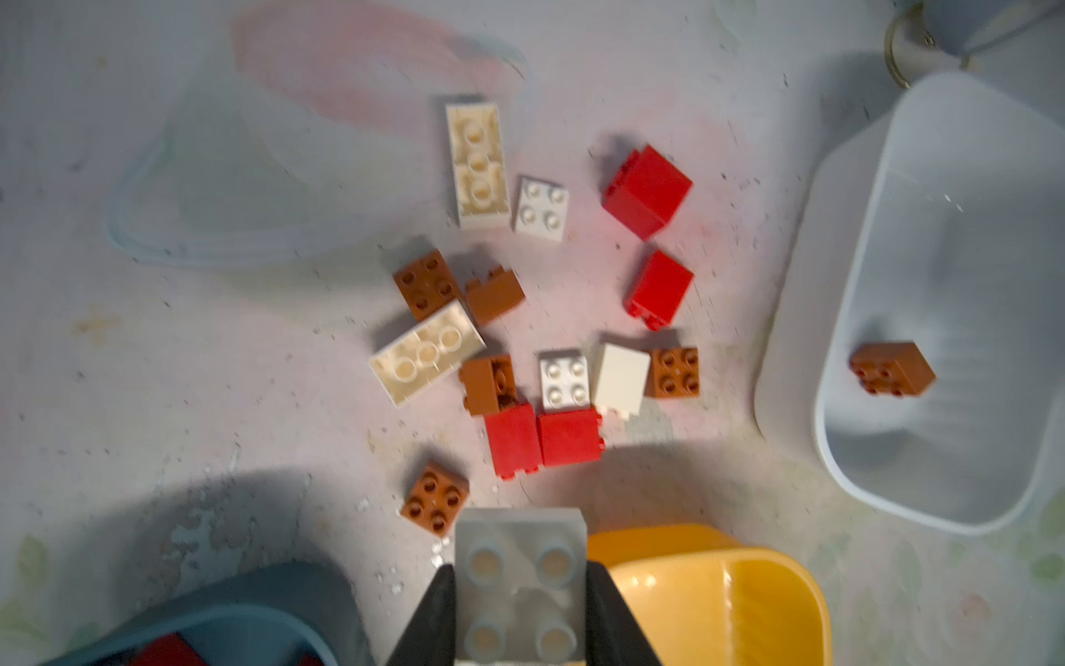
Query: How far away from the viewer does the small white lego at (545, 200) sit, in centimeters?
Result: 24.9 cm
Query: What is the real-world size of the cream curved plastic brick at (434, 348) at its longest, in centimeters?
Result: 6.5 cm
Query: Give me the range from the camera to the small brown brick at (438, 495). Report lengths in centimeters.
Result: 23.1 cm
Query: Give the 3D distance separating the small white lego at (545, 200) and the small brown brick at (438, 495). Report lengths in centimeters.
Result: 19.1 cm
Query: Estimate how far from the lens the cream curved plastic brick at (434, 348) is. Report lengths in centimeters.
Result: 22.9 cm
